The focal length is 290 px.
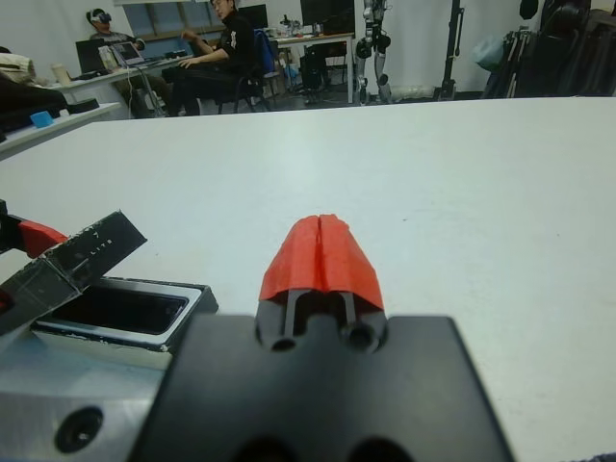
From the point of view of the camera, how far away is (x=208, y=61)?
2326mm

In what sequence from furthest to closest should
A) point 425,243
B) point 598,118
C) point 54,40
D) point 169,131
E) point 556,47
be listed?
1. point 54,40
2. point 556,47
3. point 169,131
4. point 598,118
5. point 425,243

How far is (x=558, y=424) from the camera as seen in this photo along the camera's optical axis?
0.383 ft

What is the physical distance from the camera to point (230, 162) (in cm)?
44.7

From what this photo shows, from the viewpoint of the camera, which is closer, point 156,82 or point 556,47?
point 556,47

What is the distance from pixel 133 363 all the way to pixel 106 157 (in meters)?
0.518

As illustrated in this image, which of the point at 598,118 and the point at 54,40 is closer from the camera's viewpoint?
the point at 598,118

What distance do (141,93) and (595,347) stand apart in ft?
11.328

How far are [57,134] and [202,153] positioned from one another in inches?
26.93

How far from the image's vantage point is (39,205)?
390 millimetres

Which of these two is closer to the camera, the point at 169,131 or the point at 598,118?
the point at 598,118

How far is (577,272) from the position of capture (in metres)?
0.184

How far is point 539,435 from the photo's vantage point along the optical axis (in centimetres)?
11.5

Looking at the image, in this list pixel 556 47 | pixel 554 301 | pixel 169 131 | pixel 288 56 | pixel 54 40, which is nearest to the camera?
pixel 554 301

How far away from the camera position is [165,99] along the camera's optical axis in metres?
2.825

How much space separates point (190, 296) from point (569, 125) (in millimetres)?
557

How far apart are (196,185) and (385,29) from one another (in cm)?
303.6

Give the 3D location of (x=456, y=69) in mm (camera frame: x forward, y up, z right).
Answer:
(2594, 1631, 1267)

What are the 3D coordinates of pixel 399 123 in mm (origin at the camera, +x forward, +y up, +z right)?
(510, 223, 147)

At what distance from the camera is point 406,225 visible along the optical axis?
0.831 ft

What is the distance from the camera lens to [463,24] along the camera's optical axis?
2.392m

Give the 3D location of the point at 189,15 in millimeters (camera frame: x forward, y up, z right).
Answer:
(3503, 2887, -1584)

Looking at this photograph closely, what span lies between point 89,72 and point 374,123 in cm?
282.6
